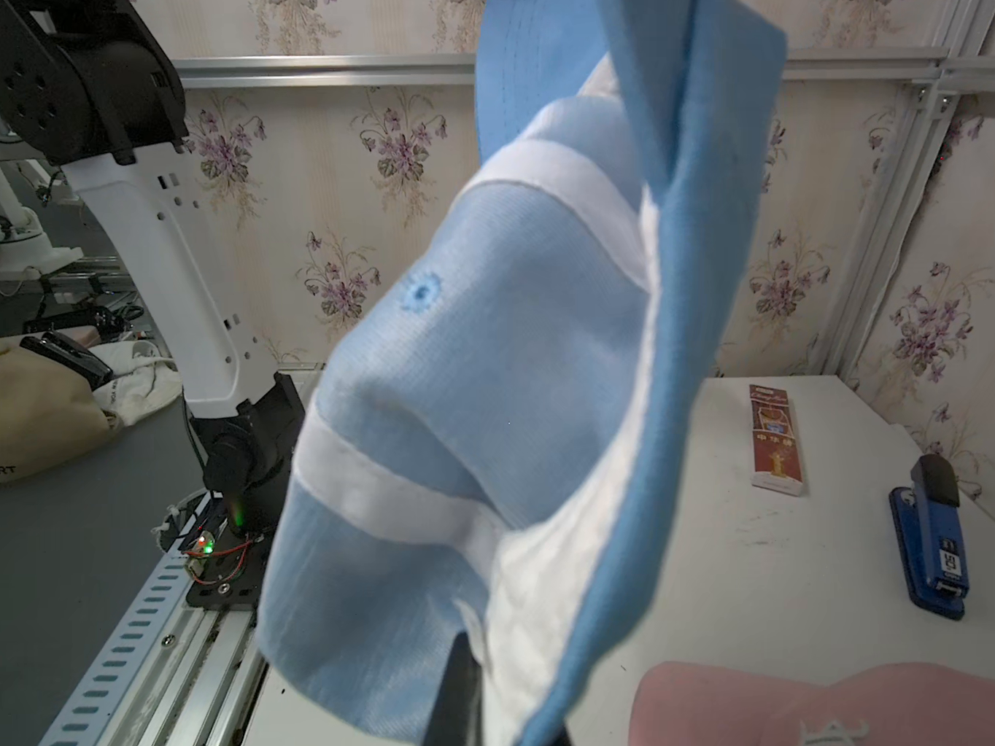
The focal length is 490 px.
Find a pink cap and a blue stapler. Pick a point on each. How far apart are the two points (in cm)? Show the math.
Pink cap: pixel (920, 741), depth ≈ 25.3 cm
Blue stapler: pixel (926, 504), depth ≈ 47.0 cm
Difference across the image ≈ 20.7 cm
Depth difference = 47.0 - 25.3 = 21.7 cm
Total distance = √(difference across the image² + depth difference²) = √(20.7² + 21.7²) = 30.0 cm
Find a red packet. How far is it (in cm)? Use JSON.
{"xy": [775, 434], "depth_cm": 61.1}
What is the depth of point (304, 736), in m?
0.355
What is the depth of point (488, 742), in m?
0.068
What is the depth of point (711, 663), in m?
0.391
